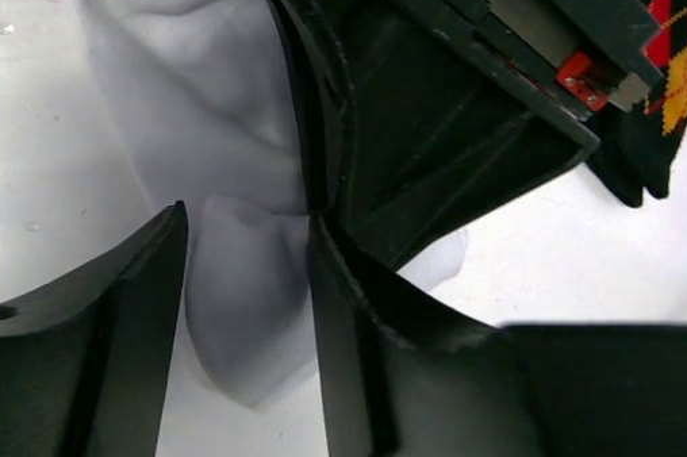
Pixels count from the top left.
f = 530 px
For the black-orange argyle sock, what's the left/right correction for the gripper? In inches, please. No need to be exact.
7 inches to the right
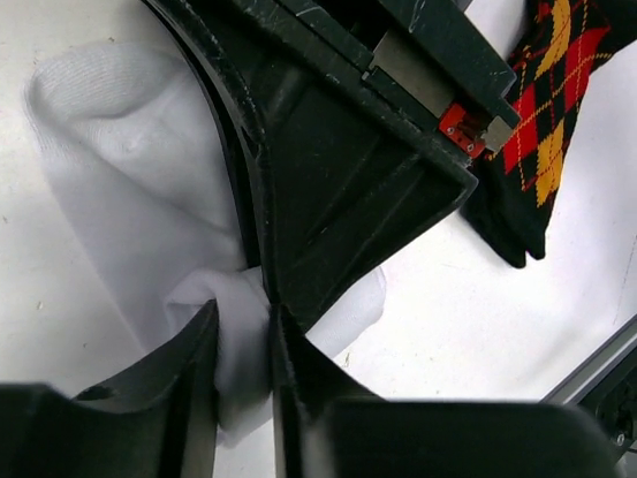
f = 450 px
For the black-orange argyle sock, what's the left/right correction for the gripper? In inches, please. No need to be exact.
8 inches to the right
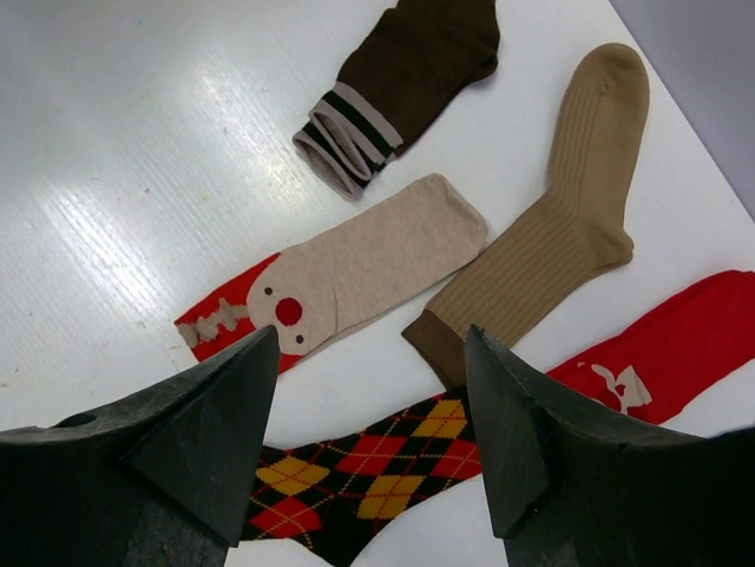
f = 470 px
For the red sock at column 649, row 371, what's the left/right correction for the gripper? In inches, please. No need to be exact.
9 inches to the right
